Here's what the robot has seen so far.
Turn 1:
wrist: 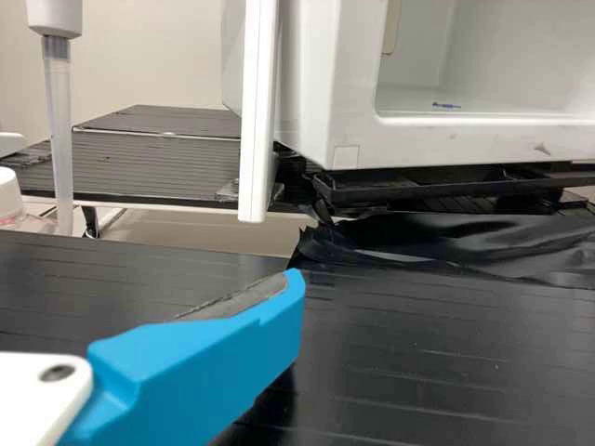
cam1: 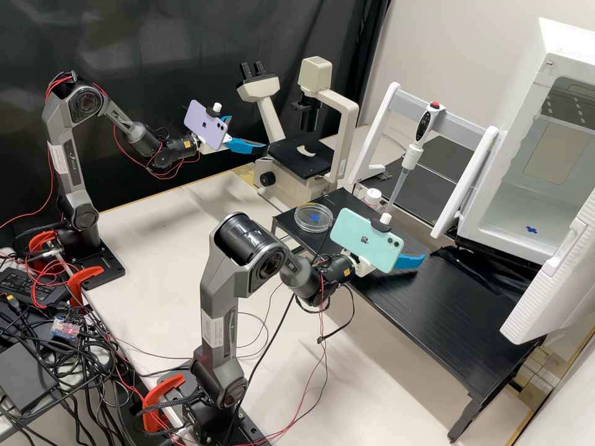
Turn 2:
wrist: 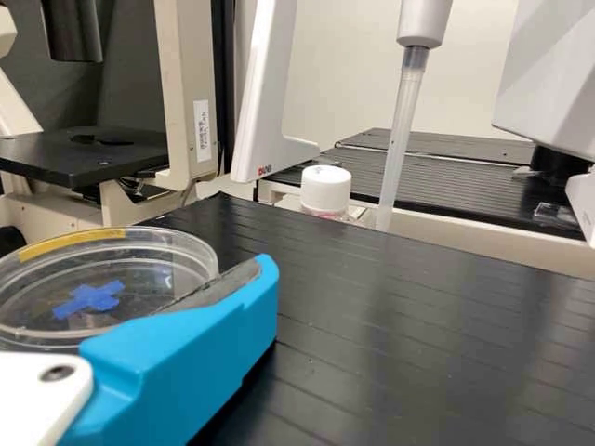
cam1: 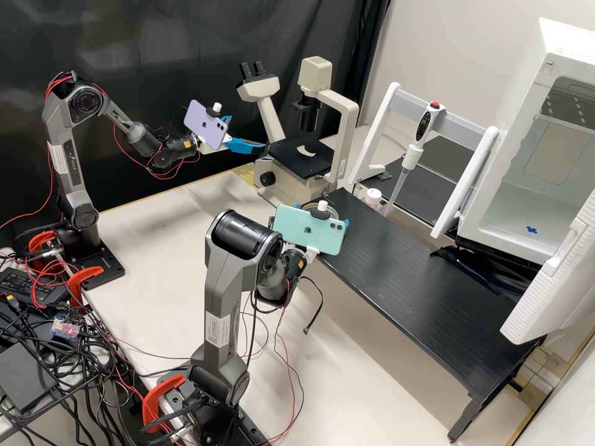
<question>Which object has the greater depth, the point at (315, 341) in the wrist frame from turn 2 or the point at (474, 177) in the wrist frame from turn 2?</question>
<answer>the point at (474, 177) in the wrist frame from turn 2</answer>
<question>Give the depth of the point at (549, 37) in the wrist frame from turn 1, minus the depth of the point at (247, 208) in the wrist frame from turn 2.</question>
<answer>5.7 cm</answer>
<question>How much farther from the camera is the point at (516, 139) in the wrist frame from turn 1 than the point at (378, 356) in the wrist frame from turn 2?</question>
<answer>15.3 cm</answer>
